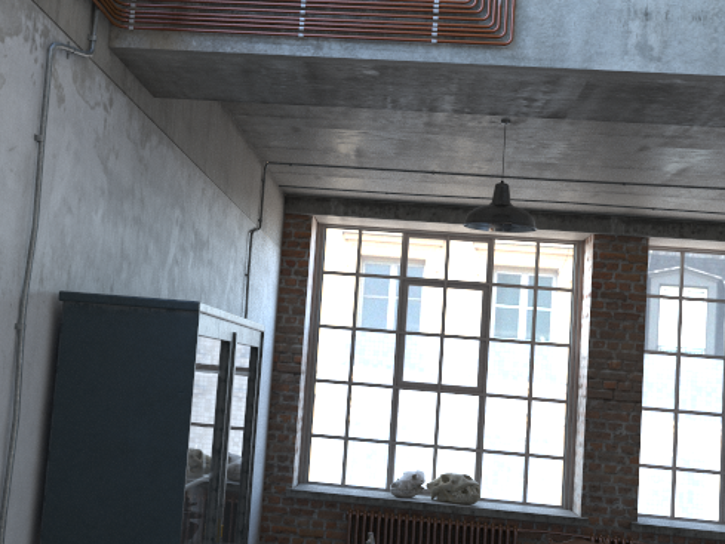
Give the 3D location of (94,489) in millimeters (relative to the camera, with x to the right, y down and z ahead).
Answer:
(-1037, 844, 5064)

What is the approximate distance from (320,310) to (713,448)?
4379 millimetres

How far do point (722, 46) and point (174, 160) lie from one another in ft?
10.5

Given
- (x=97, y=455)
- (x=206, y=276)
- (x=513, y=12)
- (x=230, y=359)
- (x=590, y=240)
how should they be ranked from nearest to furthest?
(x=97, y=455)
(x=513, y=12)
(x=230, y=359)
(x=206, y=276)
(x=590, y=240)

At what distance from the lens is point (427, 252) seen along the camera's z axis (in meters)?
14.8

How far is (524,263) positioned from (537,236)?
1.24 ft

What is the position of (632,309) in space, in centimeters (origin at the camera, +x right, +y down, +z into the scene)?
(273, 37, 1389)

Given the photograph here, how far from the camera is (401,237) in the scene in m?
14.8

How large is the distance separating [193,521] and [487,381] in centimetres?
930

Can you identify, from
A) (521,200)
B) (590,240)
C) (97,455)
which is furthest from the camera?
(590,240)

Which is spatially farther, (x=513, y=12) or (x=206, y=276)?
(x=206, y=276)

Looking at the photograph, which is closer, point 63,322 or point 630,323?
point 63,322

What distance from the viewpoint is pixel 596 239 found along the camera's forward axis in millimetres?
13955

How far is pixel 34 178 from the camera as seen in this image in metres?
4.78

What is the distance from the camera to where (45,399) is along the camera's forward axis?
5.17 meters

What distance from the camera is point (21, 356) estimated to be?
469 cm

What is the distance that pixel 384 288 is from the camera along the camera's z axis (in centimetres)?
1477

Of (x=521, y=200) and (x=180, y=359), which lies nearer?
(x=180, y=359)

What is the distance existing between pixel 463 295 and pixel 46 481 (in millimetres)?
9940

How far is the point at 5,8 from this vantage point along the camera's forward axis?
4.28 m

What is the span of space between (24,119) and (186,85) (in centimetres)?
194

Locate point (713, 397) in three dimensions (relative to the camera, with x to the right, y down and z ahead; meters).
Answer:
(3.69, 1.32, 14.57)

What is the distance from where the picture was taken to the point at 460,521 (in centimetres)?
1378
